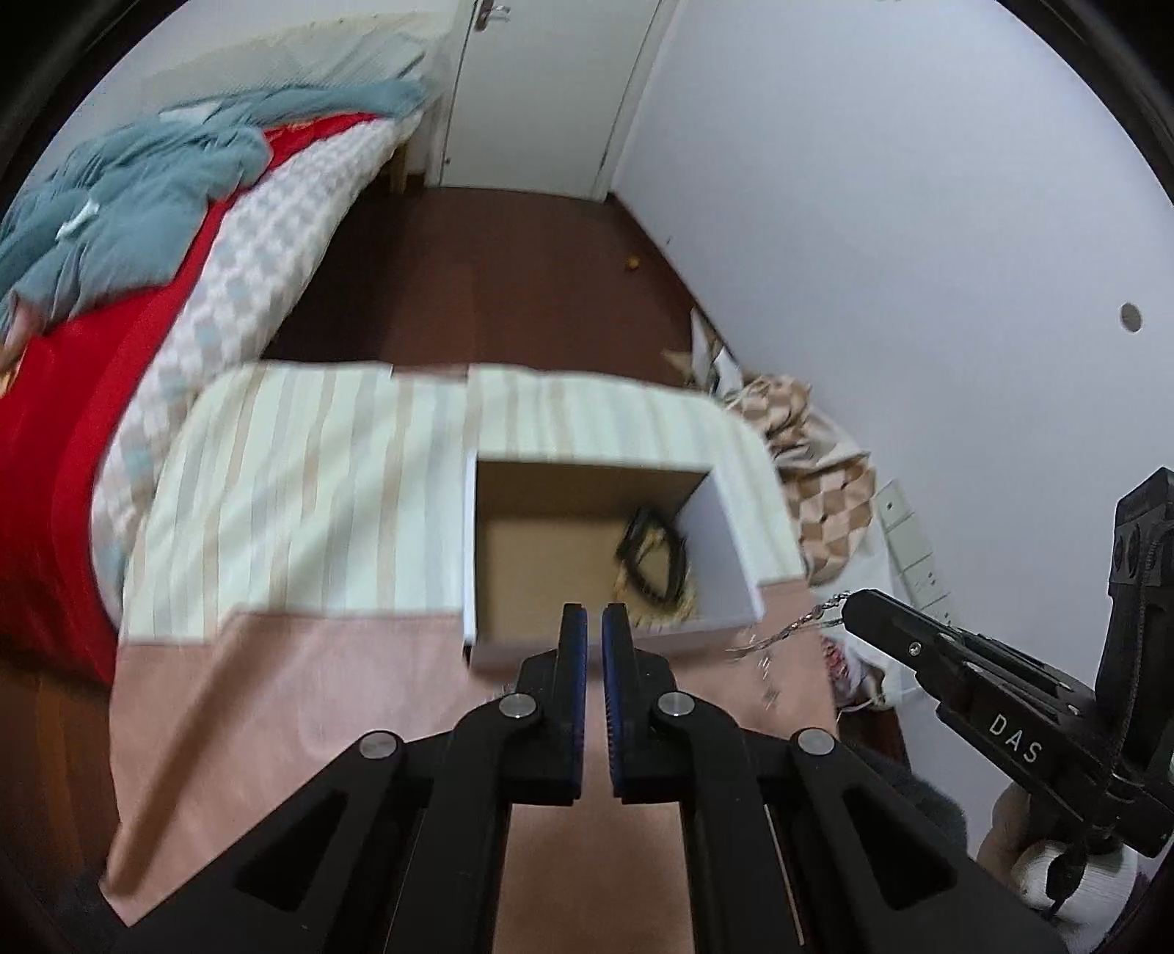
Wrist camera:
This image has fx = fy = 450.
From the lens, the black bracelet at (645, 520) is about 0.334 m away.
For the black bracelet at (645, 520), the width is 0.063 m.
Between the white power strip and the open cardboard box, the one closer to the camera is the open cardboard box.
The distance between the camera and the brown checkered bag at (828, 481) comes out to 0.779 m.
